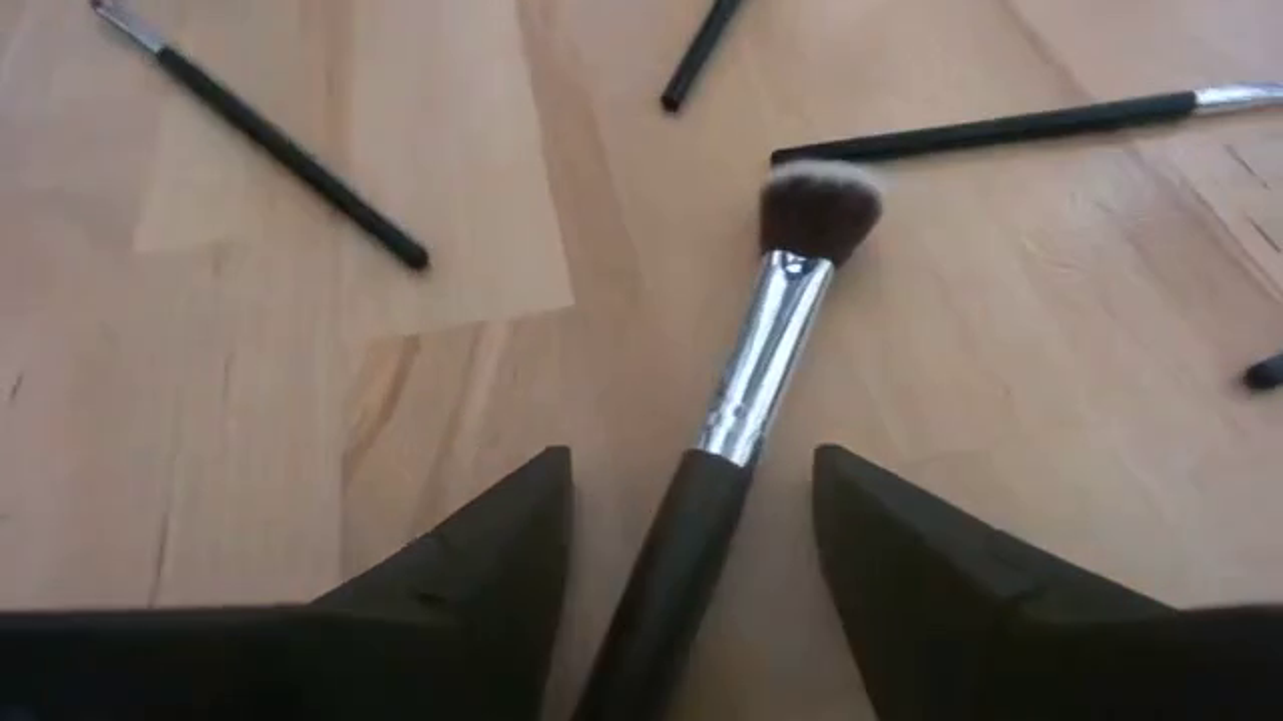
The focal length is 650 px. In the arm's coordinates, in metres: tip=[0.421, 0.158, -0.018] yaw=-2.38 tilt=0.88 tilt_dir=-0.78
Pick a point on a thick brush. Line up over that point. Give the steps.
Thick brush: pixel (752, 381)
Going straight down, the gripper lands at: (698, 474)
Error right in the picture: about 0.008 m
Error up in the picture: about 0.012 m
Picture right, in the arm's axes = (cos(yaw), sin(yaw)) = (cos(-2.38), sin(-2.38)) = (-0.724, -0.690)
Picture up, in the arm's axes = (-sin(yaw), cos(yaw)) = (0.690, -0.724)
Move = error right * picture right + error up * picture up = 0.008 * (-0.724, -0.690) + 0.012 * (0.690, -0.724) = (0.002, -0.014) m
New position = tip + move = (0.421, 0.158) + (0.002, -0.014) = (0.423, 0.144) m
Length of the move = sqrt(0.002^2 + (-0.014)^2) = 0.014 m
Lined up before moving (within 0.02 m)? 0.014 < 0.02, so yes
